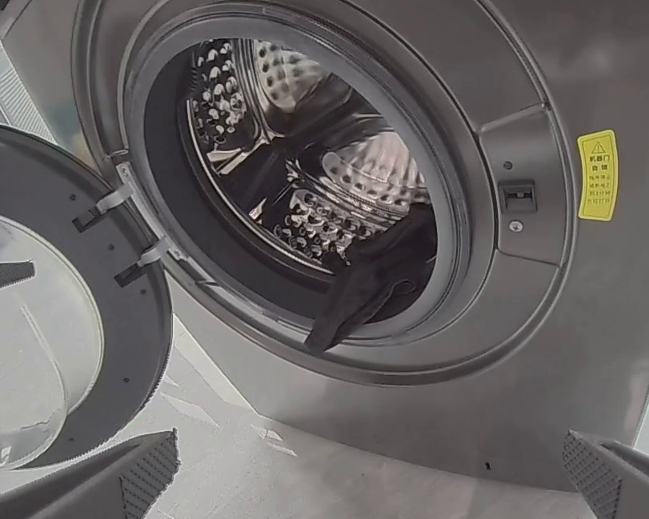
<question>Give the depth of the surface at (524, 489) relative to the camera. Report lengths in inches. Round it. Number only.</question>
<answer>19</answer>
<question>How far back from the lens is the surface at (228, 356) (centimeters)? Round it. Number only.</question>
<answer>61</answer>
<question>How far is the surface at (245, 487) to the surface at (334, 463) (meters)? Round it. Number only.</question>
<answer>0.16</answer>
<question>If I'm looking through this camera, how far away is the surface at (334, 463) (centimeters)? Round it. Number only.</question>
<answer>64</answer>
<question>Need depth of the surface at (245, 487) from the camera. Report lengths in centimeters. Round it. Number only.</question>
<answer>66</answer>
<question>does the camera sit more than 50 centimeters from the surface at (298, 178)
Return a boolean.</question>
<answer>true</answer>
